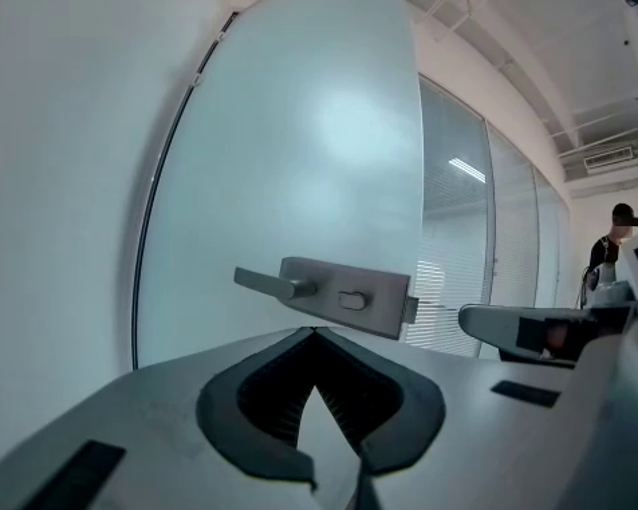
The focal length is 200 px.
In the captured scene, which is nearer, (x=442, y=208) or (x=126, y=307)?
(x=126, y=307)

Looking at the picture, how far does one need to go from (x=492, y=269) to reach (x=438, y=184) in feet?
2.543

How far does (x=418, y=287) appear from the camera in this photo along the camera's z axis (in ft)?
3.279

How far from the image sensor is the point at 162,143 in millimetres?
580

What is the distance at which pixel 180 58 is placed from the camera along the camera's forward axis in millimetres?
482

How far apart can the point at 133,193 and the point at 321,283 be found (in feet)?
2.532

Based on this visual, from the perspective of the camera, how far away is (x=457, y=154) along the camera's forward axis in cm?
106.5

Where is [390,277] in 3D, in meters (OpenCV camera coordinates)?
(0.079, 0.026, 0.219)

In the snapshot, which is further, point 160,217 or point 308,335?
point 160,217

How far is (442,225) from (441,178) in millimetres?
274

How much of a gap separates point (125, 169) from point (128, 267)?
0.354 meters

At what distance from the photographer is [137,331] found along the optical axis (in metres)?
0.615

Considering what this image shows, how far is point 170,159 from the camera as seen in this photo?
1.902ft

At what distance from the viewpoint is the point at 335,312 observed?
0.803 ft

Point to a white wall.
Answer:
(12, 222)

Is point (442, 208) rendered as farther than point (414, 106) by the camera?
Yes

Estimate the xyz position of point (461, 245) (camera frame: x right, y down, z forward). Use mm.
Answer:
(865, -38, 1096)

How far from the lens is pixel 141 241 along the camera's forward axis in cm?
59.8
